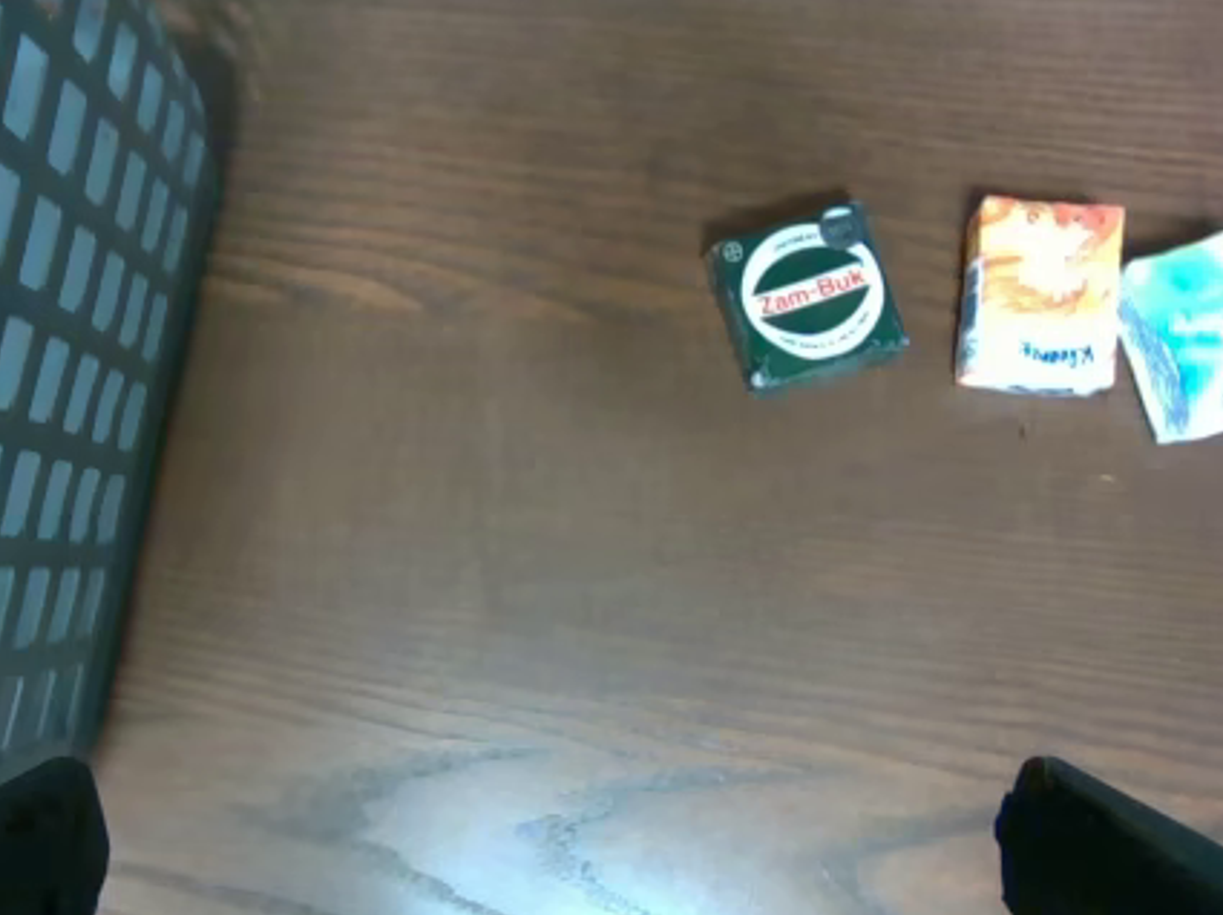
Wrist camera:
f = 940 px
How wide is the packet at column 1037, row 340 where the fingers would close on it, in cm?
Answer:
5.7 cm.
